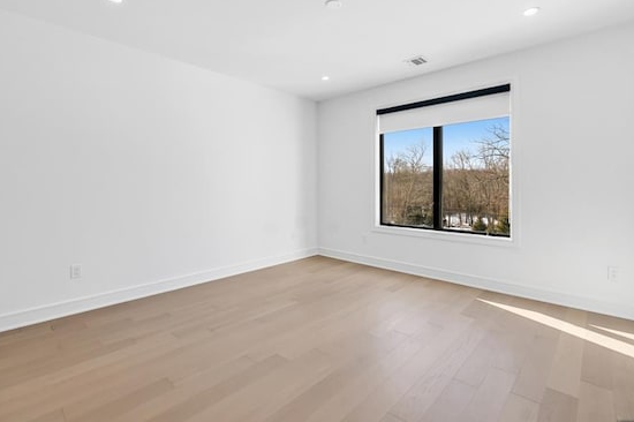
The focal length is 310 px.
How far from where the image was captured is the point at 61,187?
9.59 feet

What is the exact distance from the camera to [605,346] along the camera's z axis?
2298 millimetres

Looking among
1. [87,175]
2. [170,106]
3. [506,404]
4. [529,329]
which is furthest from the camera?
[170,106]

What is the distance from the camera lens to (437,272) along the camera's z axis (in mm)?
4024

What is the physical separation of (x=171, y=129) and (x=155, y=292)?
1.87 metres

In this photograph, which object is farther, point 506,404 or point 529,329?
point 529,329

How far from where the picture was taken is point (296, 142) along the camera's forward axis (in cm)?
513

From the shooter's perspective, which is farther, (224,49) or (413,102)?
(413,102)

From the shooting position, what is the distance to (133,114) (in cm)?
334

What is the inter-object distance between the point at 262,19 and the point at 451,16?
1647 mm

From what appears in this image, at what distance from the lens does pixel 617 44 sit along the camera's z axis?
276 cm

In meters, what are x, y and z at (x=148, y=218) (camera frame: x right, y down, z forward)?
(-1.87, 0.08, 3.50)

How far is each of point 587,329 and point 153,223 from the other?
14.1 feet

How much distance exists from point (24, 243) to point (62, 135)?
1.01 meters

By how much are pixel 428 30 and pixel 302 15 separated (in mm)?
1199

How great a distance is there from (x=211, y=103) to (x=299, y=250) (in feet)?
8.63

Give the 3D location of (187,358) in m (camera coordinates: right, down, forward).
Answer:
(-0.91, 1.03, 2.21)

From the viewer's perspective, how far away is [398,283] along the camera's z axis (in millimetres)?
3876

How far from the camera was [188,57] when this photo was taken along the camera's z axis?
354 cm

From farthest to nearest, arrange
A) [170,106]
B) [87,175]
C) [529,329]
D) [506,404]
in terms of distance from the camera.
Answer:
[170,106], [87,175], [529,329], [506,404]

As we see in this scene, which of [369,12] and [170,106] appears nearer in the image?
[369,12]

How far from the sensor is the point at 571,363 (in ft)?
6.78

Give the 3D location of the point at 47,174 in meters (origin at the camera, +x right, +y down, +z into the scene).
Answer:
(-2.42, -0.33, 2.85)
